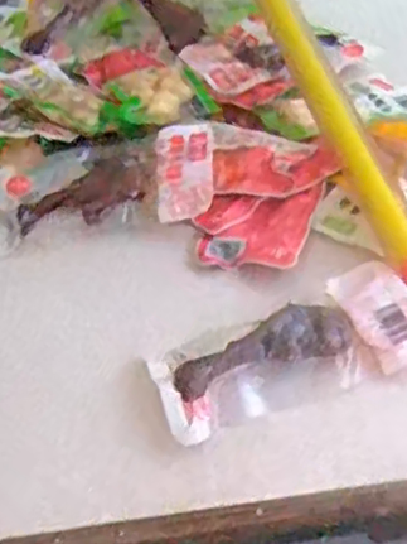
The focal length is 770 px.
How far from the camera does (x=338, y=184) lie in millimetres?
544

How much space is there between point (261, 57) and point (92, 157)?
17.2 cm

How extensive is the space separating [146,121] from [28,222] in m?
0.114

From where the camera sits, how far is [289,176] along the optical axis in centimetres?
54.0

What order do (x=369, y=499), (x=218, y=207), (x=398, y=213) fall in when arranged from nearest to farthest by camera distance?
(x=369, y=499)
(x=398, y=213)
(x=218, y=207)

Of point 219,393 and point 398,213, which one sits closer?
point 219,393

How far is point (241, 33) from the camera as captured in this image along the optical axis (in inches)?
26.85

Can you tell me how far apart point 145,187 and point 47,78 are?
0.460 ft

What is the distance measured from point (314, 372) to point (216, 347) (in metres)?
0.058

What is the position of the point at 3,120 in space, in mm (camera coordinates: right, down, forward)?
(-153, -116, 586)

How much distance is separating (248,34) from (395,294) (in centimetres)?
32.8

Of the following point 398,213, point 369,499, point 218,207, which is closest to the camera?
point 369,499

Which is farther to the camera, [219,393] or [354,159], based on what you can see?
[354,159]

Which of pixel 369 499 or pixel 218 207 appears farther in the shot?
pixel 218 207

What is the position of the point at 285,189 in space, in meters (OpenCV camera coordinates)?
(0.058, -0.058, 0.537)

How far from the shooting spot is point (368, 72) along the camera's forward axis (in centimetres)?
65.6

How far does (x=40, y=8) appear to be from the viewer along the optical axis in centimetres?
71.1

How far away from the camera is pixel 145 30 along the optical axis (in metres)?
0.709

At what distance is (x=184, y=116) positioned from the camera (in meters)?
0.580

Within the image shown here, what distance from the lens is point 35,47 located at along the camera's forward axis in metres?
0.691

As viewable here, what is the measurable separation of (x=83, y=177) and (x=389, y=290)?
0.779 ft

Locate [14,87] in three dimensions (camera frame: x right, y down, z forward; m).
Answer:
(-0.148, -0.144, 0.599)

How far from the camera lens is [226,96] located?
601 millimetres
